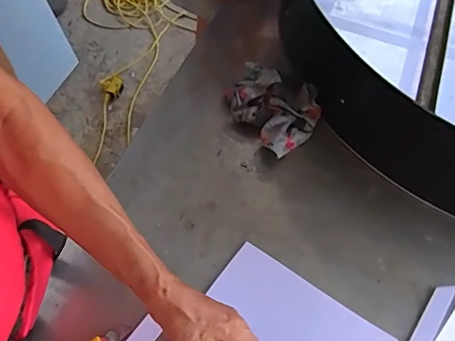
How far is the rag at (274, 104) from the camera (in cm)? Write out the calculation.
Opposite edges: (232, 87), (312, 131)
Actual size ≈ 14.3 cm
Apparent size = sqrt((312 - 232)^2 + (131 - 87)^2) = 91 px
Focal length ≈ 450 px
Depth = focal length * actual size / apparent size = 450 * 14.3 / 91 = 70.7 cm
